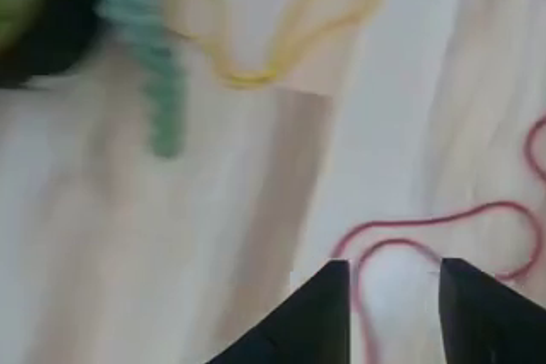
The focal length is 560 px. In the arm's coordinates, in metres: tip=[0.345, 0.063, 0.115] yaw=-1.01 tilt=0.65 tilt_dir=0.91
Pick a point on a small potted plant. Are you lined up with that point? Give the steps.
Small potted plant: at (0, 26)
Where the gripper would land if lowered vertically: (453, 310)
Gap right in the image ≈ -0.186 m
Gap up in the image ≈ 0.124 m
Image right, in the arm's axes = (cos(yaw), sin(yaw)) = (cos(-1.01), sin(-1.01)) = (0.532, -0.847)
Image up, in the arm's axes = (-sin(yaw), cos(yaw)) = (0.847, 0.532)
Move = gap right × image right + gap up × image up = -0.186 × (0.532, -0.847) + 0.124 × (0.847, 0.532) = (0.006, 0.224) m
Goal = tip + move = (0.345, 0.063) + (0.006, 0.224) = (0.351, 0.287) m
Distance to move = √(0.006² + 0.224²) = 0.224 m
Lined up (within 0.02 m)? 0.224 ≥ 0.02, so no
